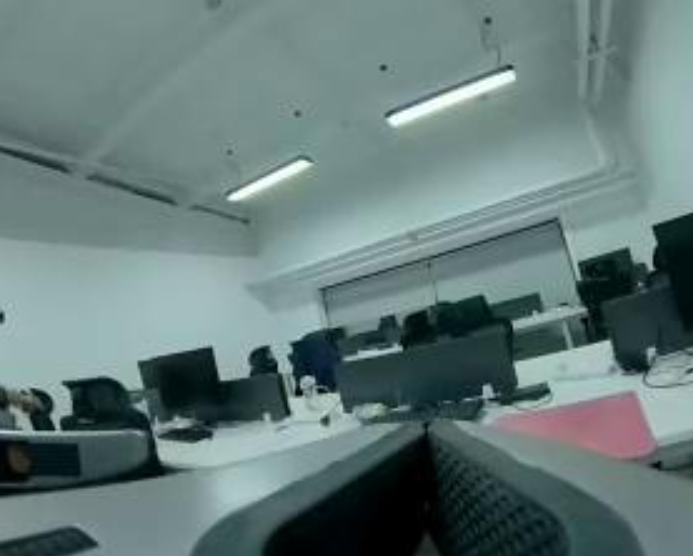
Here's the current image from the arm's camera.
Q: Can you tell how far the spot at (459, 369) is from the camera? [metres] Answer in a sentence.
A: The spot at (459, 369) sits 1.424 metres from the camera.
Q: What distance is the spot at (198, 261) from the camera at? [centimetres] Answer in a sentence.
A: The range from the camera to the spot at (198, 261) is 523.4 centimetres.
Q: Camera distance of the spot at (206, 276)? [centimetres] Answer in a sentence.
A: The distance between the lens and the spot at (206, 276) is 525.9 centimetres.
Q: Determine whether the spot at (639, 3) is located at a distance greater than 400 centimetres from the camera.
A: No.
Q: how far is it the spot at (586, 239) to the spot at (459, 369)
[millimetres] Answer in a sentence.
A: Measured point to point, the spot at (586, 239) and the spot at (459, 369) are 3208 millimetres apart.
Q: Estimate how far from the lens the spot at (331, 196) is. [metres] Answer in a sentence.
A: The spot at (331, 196) appears at a camera distance of 5.277 metres.
